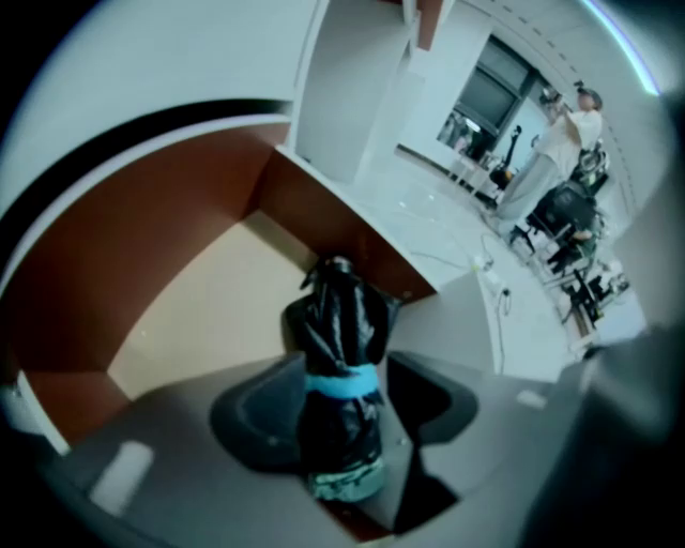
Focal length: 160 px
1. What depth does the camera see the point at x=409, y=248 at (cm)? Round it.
47 cm
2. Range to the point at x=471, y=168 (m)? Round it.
1.80 m
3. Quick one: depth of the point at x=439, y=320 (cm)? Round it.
18 cm
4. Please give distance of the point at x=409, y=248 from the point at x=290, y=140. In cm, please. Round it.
42 cm
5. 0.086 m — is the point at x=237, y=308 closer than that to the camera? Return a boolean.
False
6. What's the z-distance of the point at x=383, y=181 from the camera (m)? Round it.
0.77 m
